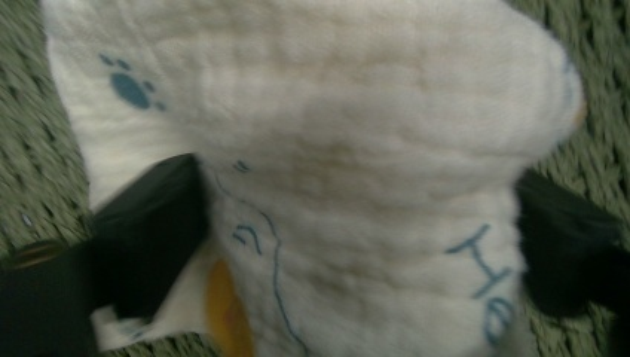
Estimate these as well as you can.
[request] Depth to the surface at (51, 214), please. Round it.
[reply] 11cm
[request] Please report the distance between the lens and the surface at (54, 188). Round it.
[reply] 11cm
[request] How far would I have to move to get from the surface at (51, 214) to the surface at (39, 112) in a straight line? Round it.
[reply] 3cm
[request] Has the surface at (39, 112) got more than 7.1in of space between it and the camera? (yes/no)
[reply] No
